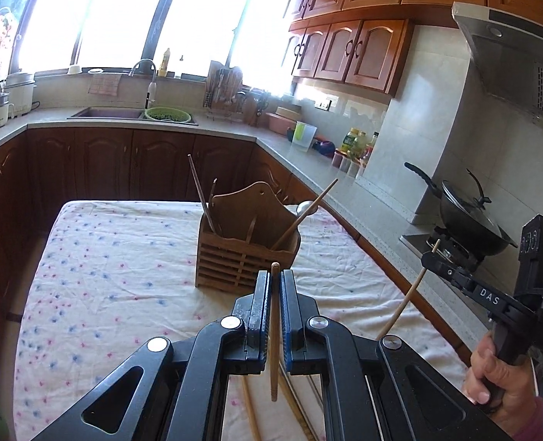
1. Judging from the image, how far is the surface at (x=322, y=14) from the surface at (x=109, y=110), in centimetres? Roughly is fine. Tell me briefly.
The surface at (x=322, y=14) and the surface at (x=109, y=110) are 150 cm apart.
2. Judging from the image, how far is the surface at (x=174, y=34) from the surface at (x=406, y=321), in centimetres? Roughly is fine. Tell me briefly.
The surface at (x=174, y=34) and the surface at (x=406, y=321) are 216 cm apart.
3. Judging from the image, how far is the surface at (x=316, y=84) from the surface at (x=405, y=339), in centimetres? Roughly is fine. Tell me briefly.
The surface at (x=316, y=84) and the surface at (x=405, y=339) are 181 cm apart.
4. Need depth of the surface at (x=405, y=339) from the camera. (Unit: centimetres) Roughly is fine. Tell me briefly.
The camera is separated from the surface at (x=405, y=339) by 38 cm.
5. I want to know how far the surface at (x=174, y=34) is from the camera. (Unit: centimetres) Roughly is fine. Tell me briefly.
Looking through the camera, the surface at (x=174, y=34) is about 132 cm away.
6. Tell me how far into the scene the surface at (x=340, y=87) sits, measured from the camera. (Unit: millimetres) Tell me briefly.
The camera is separated from the surface at (x=340, y=87) by 1316 mm.
